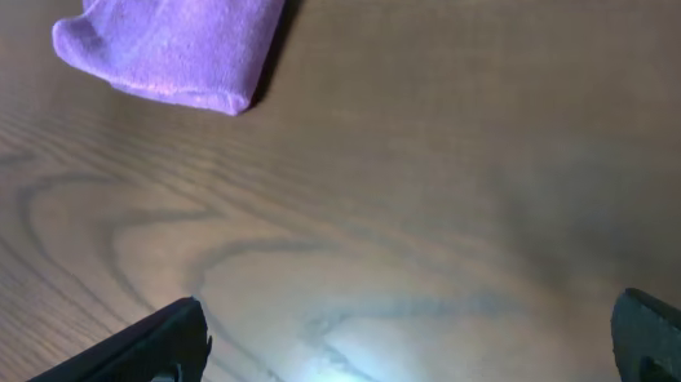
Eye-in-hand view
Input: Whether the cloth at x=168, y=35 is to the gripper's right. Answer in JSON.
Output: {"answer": false}
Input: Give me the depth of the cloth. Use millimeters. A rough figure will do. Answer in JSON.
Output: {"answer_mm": 287}
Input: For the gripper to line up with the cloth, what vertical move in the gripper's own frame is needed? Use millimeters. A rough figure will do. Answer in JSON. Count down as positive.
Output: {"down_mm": -39}
